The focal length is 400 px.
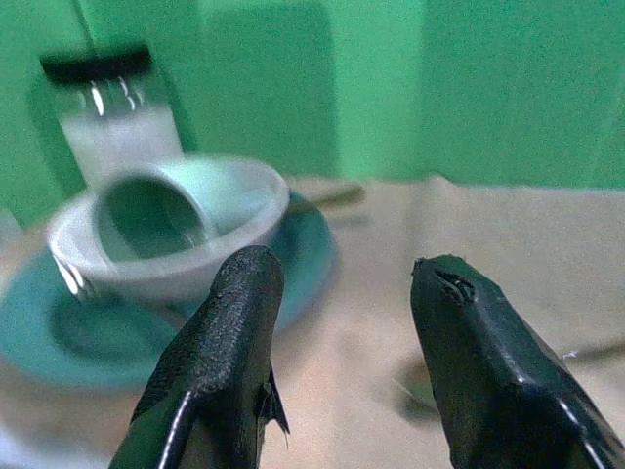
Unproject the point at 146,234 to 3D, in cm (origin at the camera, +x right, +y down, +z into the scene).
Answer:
(-11.2, -0.2, 26.9)

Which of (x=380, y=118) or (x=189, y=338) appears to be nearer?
(x=189, y=338)

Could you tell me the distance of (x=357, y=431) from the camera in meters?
0.204

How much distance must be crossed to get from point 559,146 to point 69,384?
1.405ft

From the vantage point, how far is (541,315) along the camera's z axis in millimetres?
264

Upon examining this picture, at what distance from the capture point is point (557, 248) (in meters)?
0.319

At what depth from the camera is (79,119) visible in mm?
359

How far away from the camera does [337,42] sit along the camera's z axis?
369mm

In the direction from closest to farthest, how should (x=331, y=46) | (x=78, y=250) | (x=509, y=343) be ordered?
(x=509, y=343) → (x=78, y=250) → (x=331, y=46)

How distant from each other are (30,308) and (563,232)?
407mm

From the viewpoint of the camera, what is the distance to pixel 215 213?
24.4 cm

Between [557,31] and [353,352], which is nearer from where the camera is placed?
[353,352]

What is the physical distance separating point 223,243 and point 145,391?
179 mm

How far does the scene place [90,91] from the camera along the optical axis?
348mm

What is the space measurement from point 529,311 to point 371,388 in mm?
126

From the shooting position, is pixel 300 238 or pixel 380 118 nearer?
pixel 300 238

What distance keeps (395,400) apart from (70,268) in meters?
0.201

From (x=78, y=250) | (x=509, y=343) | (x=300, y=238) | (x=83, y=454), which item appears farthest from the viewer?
(x=300, y=238)

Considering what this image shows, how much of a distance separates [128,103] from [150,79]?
0.037m

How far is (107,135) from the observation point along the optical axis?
14.37 inches

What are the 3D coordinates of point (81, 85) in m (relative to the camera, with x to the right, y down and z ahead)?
(-0.198, -0.130, 0.339)

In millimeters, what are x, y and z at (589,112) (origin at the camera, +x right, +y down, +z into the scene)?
(247, -112, 355)

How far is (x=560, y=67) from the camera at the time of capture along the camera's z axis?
0.342 meters
